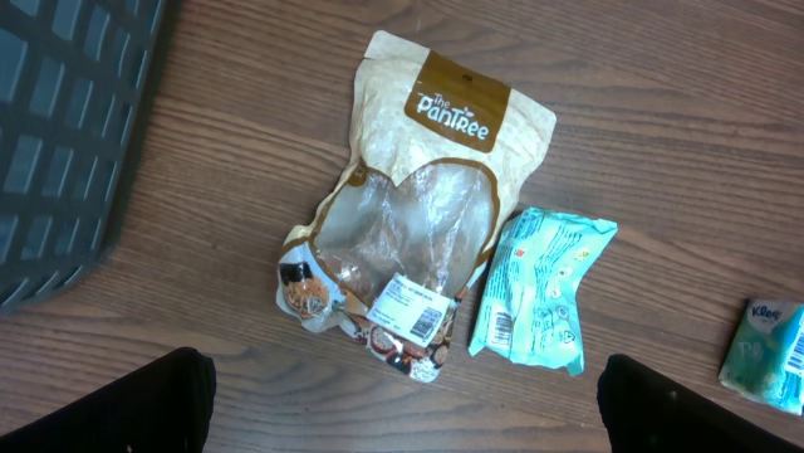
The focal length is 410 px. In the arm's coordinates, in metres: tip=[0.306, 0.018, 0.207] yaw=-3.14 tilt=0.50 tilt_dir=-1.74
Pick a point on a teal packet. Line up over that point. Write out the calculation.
Teal packet: at (542, 290)
Going straight down, the gripper lands at: (376, 287)
Error right in the picture ≈ 0.118 m
Error up in the picture ≈ -0.002 m
Picture right, in the arm's axes = (cos(yaw), sin(yaw)) = (cos(-3.14), sin(-3.14)) = (-1.000, -0.002)
Picture up, in the arm's axes = (-sin(yaw), cos(yaw)) = (0.002, -1.000)
Move = error right × picture right + error up × picture up = 0.118 × (-1.000, -0.002) + (-0.002) × (0.002, -1.000) = (-0.118, 0.002) m
Goal = tip + move = (0.306, 0.018) + (-0.118, 0.002) = (0.188, 0.020) m
Length of the move = √((-0.118)² + 0.002²) = 0.118 m
Lined up before moving (within 0.02 m)? 0.118 ≥ 0.02, so no
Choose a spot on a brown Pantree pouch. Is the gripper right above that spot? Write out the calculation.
Brown Pantree pouch: at (427, 189)
Going straight down, the gripper lands at: (376, 287)
Error right in the picture ≈ 0.034 m
Error up in the picture ≈ 0.067 m
Picture right, in the arm's axes = (cos(yaw), sin(yaw)) = (cos(-3.14), sin(-3.14)) = (-1.000, -0.002)
Picture up, in the arm's axes = (-sin(yaw), cos(yaw)) = (0.002, -1.000)
Move = error right × picture right + error up × picture up = 0.034 × (-1.000, -0.002) + 0.067 × (0.002, -1.000) = (-0.034, -0.067) m
Goal = tip + move = (0.306, 0.018) + (-0.034, -0.067) = (0.272, -0.049) m
Length of the move = √((-0.034)² + (-0.067)²) = 0.075 m
Lined up (within 0.02 m)? 0.075 ≥ 0.02, so no
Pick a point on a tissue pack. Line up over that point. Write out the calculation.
Tissue pack: at (764, 355)
Going straight down, the gripper lands at: (376, 287)
Error right in the picture ≈ 0.287 m
Error up in the picture ≈ -0.050 m
Picture right, in the arm's axes = (cos(yaw), sin(yaw)) = (cos(-3.14), sin(-3.14)) = (-1.000, -0.002)
Picture up, in the arm's axes = (-sin(yaw), cos(yaw)) = (0.002, -1.000)
Move = error right × picture right + error up × picture up = 0.287 × (-1.000, -0.002) + (-0.050) × (0.002, -1.000) = (-0.287, 0.049) m
Goal = tip + move = (0.306, 0.018) + (-0.287, 0.049) = (0.019, 0.067) m
Length of the move = √((-0.287)² + 0.049²) = 0.291 m
Lined up before moving (within 0.02 m)? 0.291 ≥ 0.02, so no
